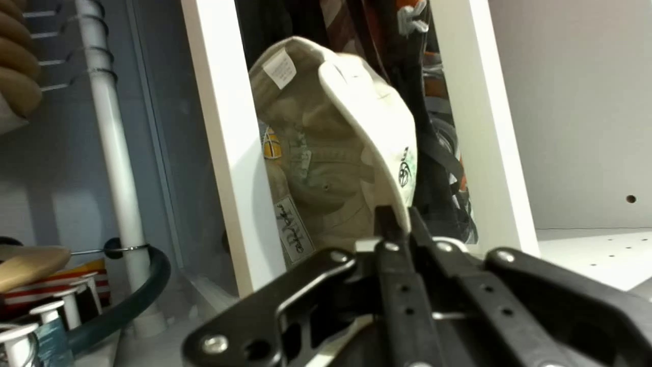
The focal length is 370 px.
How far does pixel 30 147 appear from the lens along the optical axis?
2.002ft

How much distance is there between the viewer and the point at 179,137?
697mm

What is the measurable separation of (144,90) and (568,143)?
0.684m

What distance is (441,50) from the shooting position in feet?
0.959

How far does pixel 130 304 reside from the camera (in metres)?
0.334

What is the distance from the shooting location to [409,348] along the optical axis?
0.241 feet

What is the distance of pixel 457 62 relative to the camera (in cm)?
28.1

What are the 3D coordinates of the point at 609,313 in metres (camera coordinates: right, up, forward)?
(0.071, -0.032, 0.095)

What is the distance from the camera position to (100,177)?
644 millimetres

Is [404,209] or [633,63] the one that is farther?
[633,63]

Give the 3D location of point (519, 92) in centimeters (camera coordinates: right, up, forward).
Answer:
(26.5, 13.0, 52.1)

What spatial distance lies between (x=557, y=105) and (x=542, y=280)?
466mm

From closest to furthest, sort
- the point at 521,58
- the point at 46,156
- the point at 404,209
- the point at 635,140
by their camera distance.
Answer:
the point at 404,209, the point at 635,140, the point at 521,58, the point at 46,156

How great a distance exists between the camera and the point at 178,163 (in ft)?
2.267

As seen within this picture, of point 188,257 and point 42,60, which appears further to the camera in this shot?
point 188,257

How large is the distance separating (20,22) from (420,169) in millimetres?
434

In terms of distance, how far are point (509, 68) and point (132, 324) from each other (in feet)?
1.889

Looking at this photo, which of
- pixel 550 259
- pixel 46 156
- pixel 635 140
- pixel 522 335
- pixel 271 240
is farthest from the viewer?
pixel 46 156

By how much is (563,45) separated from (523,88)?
0.067 meters

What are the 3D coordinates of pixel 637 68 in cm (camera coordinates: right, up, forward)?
(34.5, 13.1, 41.7)

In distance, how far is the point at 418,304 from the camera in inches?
3.55

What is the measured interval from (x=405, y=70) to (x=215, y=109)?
9.77 inches

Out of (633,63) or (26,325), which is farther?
(633,63)
